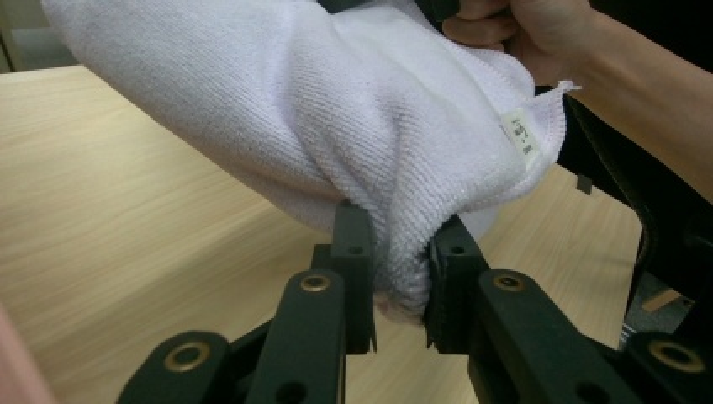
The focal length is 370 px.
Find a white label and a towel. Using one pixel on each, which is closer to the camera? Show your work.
White label: pixel (515, 127), depth ≈ 12.3 cm
Towel: pixel (337, 105), depth ≈ 9.6 cm
Depths: 9.6 < 12.3
Closer: towel
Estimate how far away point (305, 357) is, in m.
0.053
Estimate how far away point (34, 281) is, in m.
0.235
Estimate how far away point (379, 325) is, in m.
0.279
